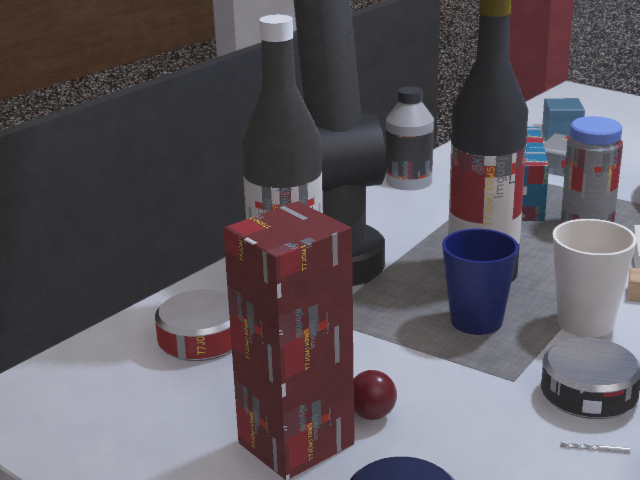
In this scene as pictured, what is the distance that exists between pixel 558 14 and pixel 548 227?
2.778 meters

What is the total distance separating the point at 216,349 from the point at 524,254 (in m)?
0.385

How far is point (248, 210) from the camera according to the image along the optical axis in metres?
1.047

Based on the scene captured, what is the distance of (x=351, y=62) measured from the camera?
109.7 cm

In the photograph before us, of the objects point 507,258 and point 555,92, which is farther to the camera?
point 555,92

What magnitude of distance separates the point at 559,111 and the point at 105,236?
2.096ft

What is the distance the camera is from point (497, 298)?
1034 mm

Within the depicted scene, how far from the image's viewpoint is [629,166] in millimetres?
1423

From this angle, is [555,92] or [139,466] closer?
[139,466]

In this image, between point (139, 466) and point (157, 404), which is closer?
point (139, 466)

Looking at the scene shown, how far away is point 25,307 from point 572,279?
69.1 cm

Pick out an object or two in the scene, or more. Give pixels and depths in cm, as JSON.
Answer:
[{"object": "bottle", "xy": [489, 135], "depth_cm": 106.0}, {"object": "ball", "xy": [374, 394], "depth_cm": 91.0}]

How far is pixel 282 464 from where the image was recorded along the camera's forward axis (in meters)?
0.859

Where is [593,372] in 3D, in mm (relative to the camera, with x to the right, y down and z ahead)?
(236, 114, 930)

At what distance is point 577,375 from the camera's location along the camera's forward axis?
92.6 cm

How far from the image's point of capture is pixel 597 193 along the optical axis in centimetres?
119.4

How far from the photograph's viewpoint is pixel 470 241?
1072mm

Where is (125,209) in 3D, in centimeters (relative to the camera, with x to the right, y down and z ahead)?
(-25.8, -4.0, 143.1)
